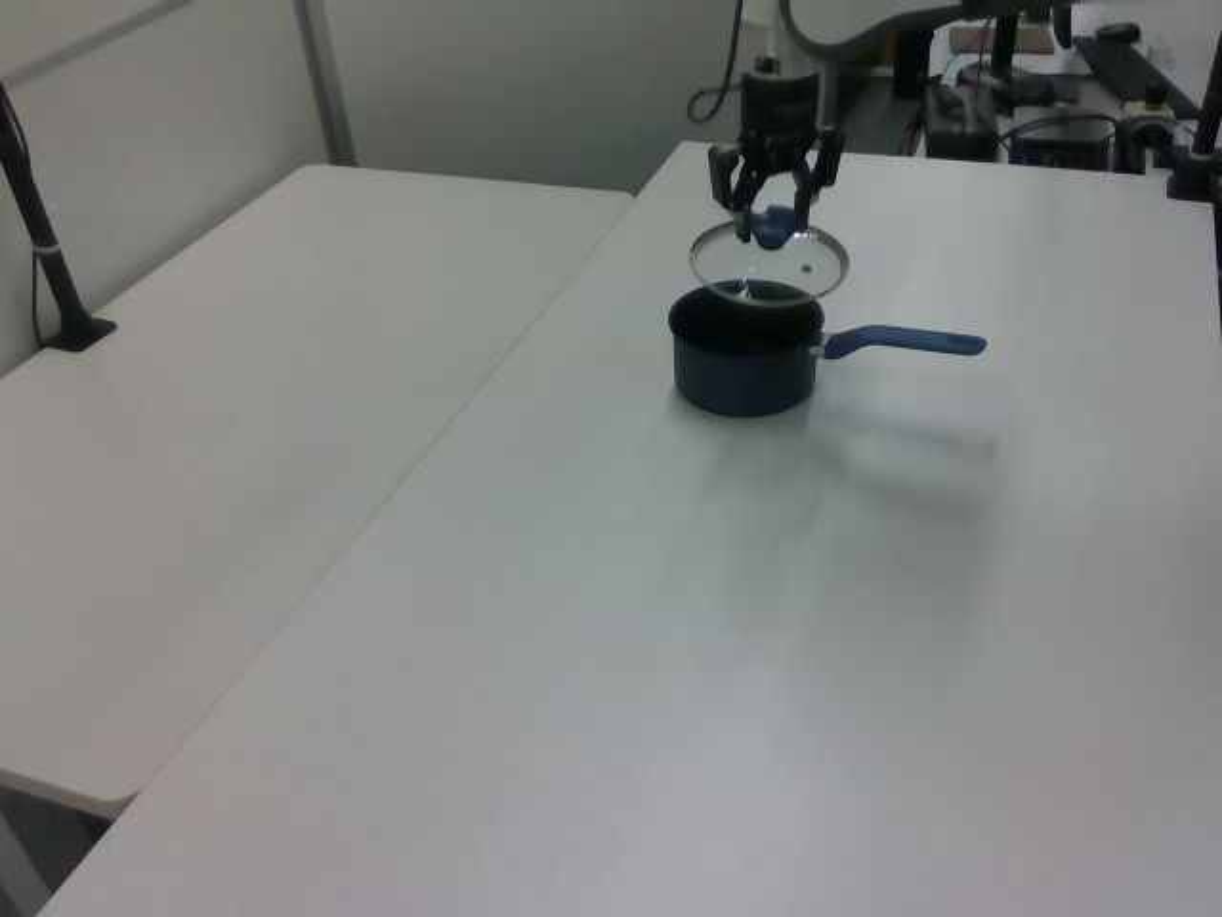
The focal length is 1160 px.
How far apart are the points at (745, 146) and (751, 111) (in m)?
0.036
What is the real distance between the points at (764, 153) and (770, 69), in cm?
9.6
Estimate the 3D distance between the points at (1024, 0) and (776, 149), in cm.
31.7
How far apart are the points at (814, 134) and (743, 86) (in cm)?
9.2
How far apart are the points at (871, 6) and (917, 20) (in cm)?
3.7
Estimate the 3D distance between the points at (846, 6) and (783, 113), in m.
0.190
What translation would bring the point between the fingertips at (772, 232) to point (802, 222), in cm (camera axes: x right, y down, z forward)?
3.1, -0.9, -0.5
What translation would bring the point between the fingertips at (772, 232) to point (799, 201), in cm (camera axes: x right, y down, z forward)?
2.7, -3.0, -0.9
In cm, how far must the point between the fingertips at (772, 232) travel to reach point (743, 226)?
4.2
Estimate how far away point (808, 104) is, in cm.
111.4
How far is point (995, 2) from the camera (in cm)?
88.7
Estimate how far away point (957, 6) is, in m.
0.899
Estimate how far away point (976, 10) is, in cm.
89.6
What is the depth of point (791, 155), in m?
1.162
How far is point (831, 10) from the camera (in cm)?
92.7
